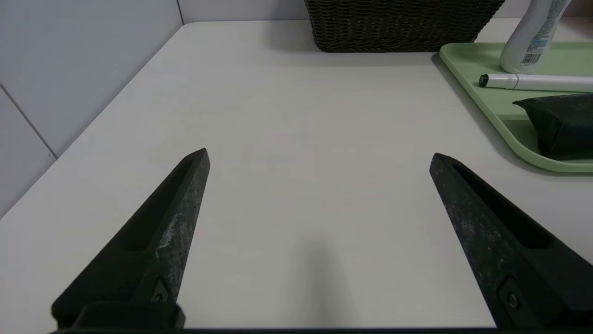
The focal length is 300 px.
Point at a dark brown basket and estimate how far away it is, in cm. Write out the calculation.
Position in the image: (359, 26)
Edge pixels: (312, 26), (483, 26)
Apparent span = 483 - 312 = 171 px
Physical span ~ 23.5 cm
Distance from the camera = focal length * physical span / apparent span = 300 * 23.5 / 171 = 41.2 cm
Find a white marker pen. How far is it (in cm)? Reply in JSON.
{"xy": [511, 81], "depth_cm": 34.2}
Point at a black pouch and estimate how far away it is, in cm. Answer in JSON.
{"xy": [561, 112], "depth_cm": 24.5}
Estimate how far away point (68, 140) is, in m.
0.30
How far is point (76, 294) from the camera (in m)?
0.06
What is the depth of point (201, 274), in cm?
19.2
